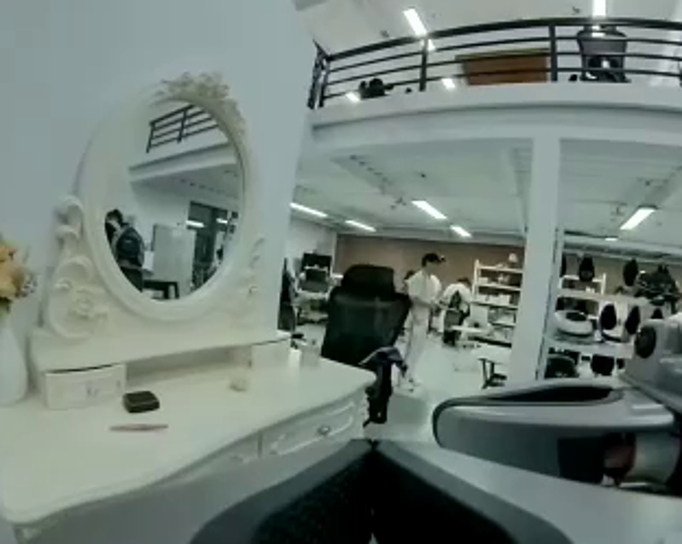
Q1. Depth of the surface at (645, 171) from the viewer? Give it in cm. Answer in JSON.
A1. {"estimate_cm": 241.0}

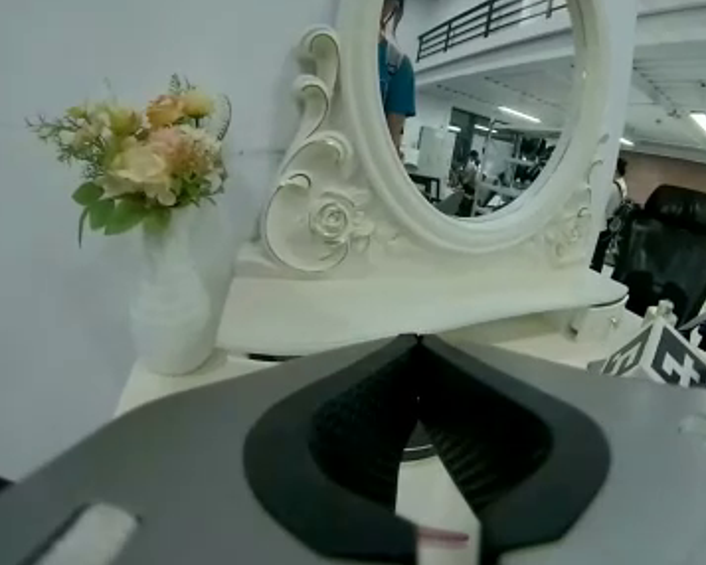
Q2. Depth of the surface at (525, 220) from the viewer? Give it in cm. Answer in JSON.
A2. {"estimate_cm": 47.6}

